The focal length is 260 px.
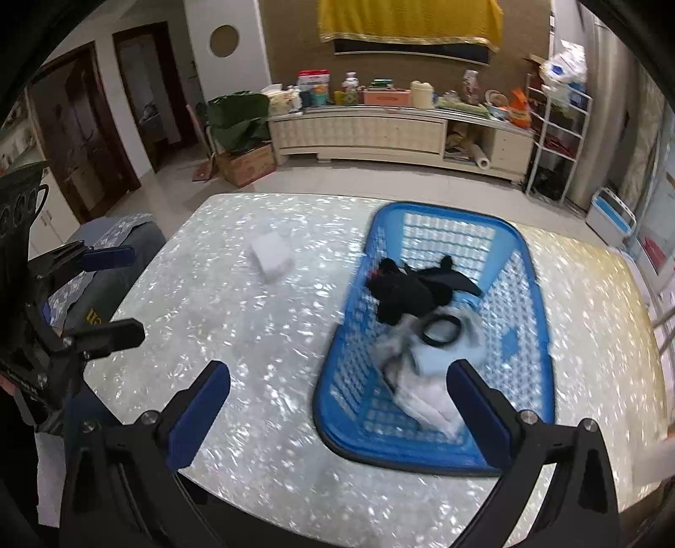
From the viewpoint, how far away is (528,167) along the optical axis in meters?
1.208

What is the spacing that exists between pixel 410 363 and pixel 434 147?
151.2 centimetres

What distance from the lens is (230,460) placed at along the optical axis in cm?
23.1

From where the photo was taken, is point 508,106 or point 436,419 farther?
point 508,106

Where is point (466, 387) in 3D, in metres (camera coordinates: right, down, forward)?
(0.049, 0.039, 0.086)

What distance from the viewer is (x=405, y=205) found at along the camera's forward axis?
28.1 centimetres

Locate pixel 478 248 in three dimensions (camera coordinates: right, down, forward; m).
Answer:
(0.172, -0.047, 0.284)

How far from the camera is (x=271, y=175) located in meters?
1.575

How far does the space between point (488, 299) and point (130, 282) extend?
87.8 cm

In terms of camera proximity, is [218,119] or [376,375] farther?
[218,119]

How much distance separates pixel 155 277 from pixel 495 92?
190.8cm

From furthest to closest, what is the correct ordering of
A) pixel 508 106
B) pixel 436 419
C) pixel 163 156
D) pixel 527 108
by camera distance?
pixel 163 156 > pixel 508 106 > pixel 527 108 > pixel 436 419

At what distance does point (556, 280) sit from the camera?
0.346 m

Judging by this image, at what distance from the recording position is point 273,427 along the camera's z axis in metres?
0.258

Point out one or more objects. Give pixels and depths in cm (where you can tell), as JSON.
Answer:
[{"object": "black ring-shaped band", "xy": [441, 332]}, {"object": "blue basket", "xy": [512, 344], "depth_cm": 20.9}, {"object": "bench", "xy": [262, 421], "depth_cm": 26.4}]

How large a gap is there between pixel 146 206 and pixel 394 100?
2.069 meters

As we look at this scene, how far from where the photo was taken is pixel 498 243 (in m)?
0.263

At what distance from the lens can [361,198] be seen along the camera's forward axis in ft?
1.734
